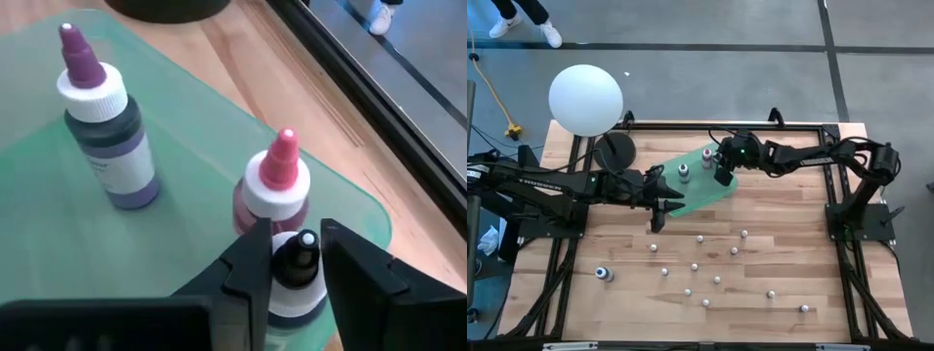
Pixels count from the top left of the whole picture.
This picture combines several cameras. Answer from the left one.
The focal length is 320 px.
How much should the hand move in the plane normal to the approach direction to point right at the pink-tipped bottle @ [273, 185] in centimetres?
left 0.8, then up 1.1
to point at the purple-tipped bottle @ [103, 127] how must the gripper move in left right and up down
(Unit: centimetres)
left 8.9, then up 2.5
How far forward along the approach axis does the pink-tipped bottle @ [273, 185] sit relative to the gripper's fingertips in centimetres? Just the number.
1.5
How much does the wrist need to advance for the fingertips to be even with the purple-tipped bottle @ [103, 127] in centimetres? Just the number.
5.3
